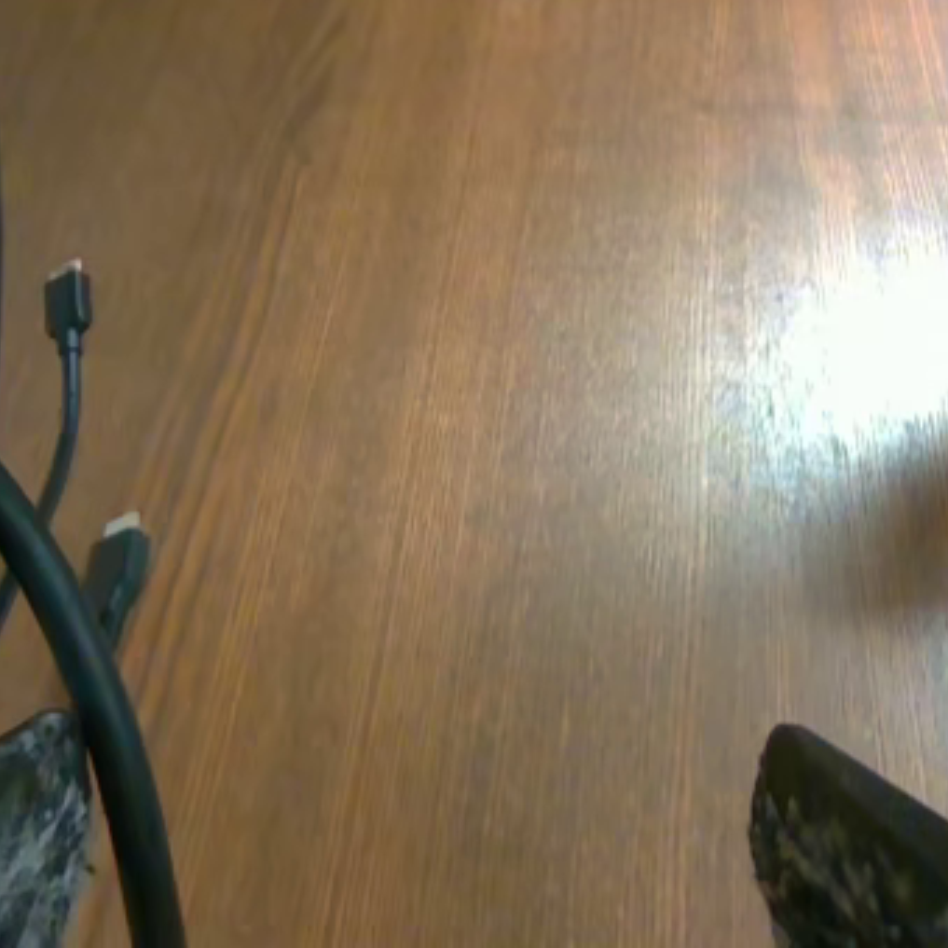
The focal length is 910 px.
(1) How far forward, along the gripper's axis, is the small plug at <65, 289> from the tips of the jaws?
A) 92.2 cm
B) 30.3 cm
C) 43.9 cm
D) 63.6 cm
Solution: B) 30.3 cm
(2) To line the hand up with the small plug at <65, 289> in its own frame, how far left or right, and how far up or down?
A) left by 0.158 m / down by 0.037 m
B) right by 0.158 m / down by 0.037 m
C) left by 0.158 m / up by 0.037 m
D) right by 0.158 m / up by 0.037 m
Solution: A) left by 0.158 m / down by 0.037 m
